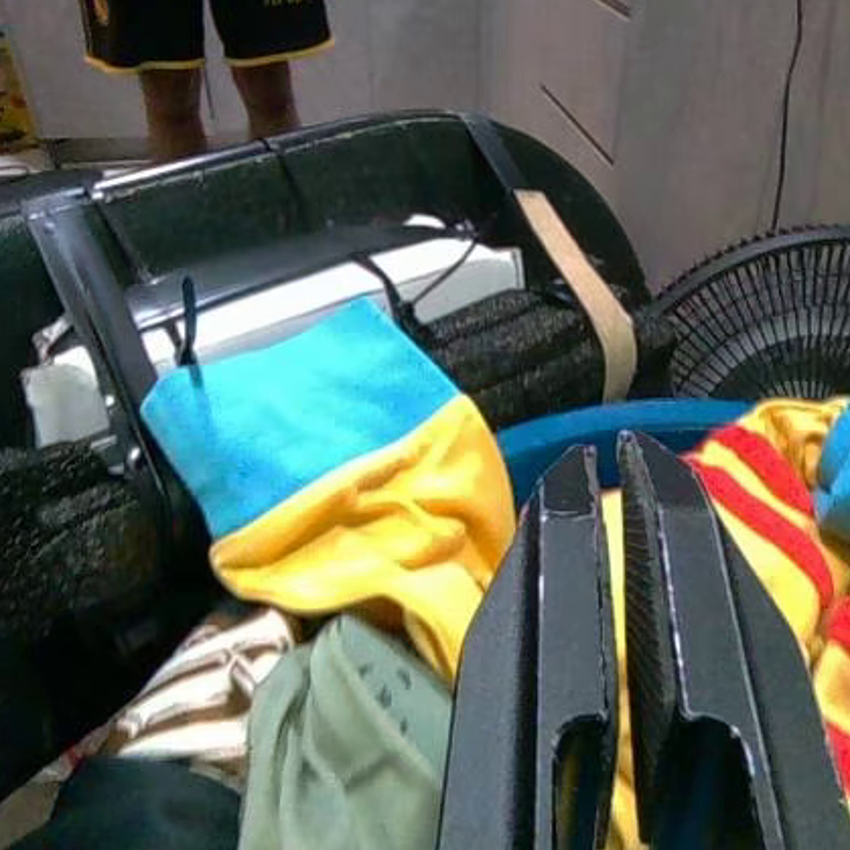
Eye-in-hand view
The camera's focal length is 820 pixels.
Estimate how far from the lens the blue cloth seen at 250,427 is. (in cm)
25.4 centimetres

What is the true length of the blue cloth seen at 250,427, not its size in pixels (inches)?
3.6 inches

